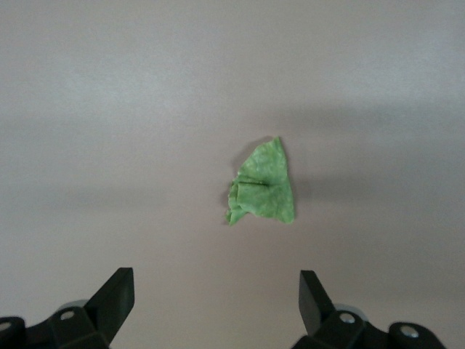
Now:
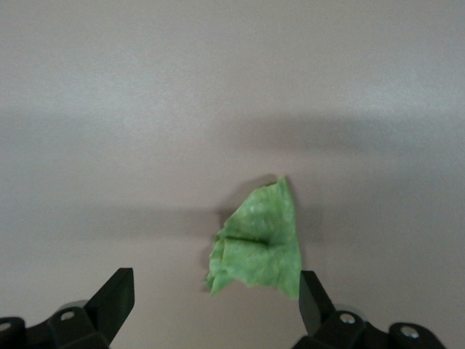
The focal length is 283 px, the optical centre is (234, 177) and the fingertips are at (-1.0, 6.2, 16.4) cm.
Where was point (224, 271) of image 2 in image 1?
[238, 206]
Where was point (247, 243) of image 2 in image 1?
[254, 185]
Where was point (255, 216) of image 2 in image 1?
[259, 164]
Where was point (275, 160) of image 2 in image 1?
[271, 127]
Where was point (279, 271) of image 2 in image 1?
[277, 205]
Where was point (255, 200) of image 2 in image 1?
[258, 153]
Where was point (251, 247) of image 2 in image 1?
[256, 188]
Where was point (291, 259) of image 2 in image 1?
[285, 195]
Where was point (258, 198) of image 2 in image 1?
[260, 151]
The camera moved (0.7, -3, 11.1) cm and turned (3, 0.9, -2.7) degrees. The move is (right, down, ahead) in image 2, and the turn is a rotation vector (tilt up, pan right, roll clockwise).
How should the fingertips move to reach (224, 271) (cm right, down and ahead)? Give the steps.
Match in image 1: (238, 206)
Lens distortion: small
Without the rotation = (238, 206) rotated by (-3, -0.9, 2.7) degrees = (232, 221)
Disparity in y = 221 − 271 = -50 px
Pixels from centre = 221 − 177 = 44 px
Depth = (focal length × move down − pixels from centre × move ahead) ÷ disparity = (283 × (-3) − 44 × 11.1) ÷ (-50) = (-849 − 488.4) ÷ (-50) = -1337.4 ÷ (-50) = 26.7 cm
Right of the camera = (x − centre x) × depth ÷ focal length = (224 − 234) × 26.7 ÷ 283 = -0.9 cm
Down from the camera = (y − centre y) × depth ÷ focal length = (271 − 177) × 26.7 ÷ 283 = 8.9 cm
Offset = (right, down, depth) − fingertips = (-0.9, 8.9, 26.7) − (-1.0, 6.2, 16.4) = (0.1, 2.7, 10.3) cm
Would closing now pinch that exact spot? no
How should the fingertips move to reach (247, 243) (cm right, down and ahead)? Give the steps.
Match in image 1: (254, 185)
Lens distortion: small
Without the rotation = (254, 185) rotated by (-3, -0.9, 2.7) degrees = (249, 201)
Disparity in y = 201 − 243 = -42 px
Pixels from centre = 201 − 177 = 24 px
Depth = (focal length × move down − pixels from centre × move ahead) ÷ disparity = (283 × (-3) − 24 × 11.1) ÷ (-42) = (-849 − 266.4) ÷ (-42) = -1115.4 ÷ (-42) = 26.6 cm
Right of the camera = (x − centre x) × depth ÷ focal length = (247 − 234) × 26.6 ÷ 283 = 1.2 cm
Down from the camera = (y − centre y) × depth ÷ focal length = (243 − 177) × 26.6 ÷ 283 = 6.2 cm
Offset = (right, down, depth) − fingertips = (1.2, 6.2, 26.6) − (-1.0, 6.2, 16.4) = (2.2, 0.0, 10.2) cm
Would closing now pinch that exact spot? no
